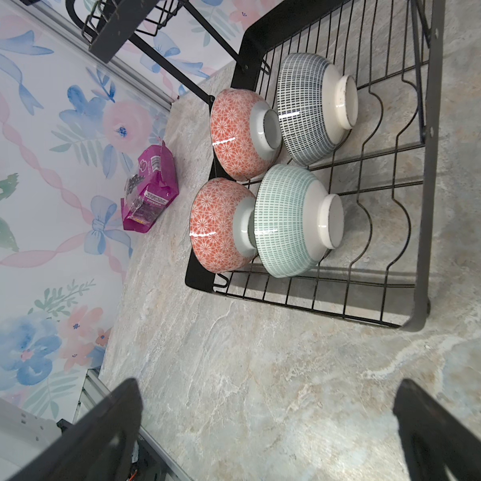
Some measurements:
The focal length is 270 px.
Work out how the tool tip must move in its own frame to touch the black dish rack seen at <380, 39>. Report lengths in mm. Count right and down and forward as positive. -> 139, -151, 363
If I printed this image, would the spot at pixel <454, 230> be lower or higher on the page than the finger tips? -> higher
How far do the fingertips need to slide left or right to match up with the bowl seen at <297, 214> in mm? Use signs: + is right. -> 22
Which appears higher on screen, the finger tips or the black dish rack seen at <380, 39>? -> the black dish rack seen at <380, 39>
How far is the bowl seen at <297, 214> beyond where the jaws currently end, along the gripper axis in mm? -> 167
